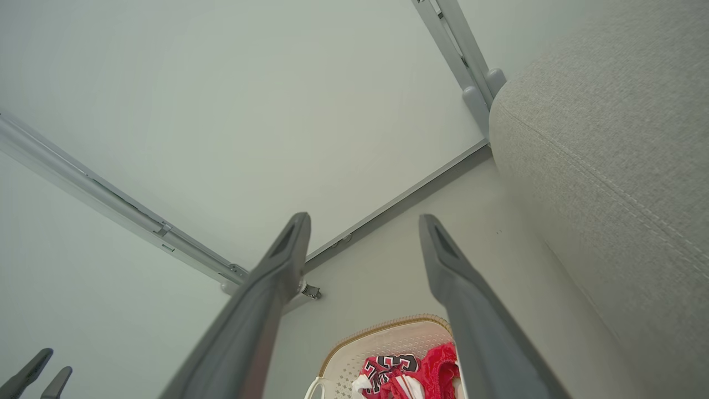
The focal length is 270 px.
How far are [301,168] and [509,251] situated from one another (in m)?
0.569

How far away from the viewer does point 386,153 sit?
776mm

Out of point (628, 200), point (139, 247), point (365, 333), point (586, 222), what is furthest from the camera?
point (139, 247)

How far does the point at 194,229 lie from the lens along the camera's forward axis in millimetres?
906

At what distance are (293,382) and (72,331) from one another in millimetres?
531

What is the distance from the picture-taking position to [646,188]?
189mm

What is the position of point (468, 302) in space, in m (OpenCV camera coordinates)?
(0.030, 0.027, 0.071)

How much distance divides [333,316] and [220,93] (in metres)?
0.689

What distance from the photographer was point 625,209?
201 mm

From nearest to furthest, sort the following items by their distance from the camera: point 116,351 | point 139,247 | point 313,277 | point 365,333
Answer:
1. point 365,333
2. point 116,351
3. point 139,247
4. point 313,277

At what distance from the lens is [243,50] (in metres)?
0.623

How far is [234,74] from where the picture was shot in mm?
650

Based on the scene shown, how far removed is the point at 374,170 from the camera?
2.635 ft

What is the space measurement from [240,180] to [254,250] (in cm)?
28.6

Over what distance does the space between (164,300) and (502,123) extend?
2.891ft

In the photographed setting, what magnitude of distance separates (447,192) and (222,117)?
669 millimetres

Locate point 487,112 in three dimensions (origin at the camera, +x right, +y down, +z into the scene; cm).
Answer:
(34.9, -22.6, 70.3)

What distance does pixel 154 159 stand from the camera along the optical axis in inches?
29.99

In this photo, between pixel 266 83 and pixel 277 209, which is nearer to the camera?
pixel 266 83

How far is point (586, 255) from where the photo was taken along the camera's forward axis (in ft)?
0.825

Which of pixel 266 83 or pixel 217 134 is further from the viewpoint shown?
pixel 217 134

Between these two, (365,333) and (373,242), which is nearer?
(365,333)

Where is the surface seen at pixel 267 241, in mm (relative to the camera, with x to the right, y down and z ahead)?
(-297, 150, 941)
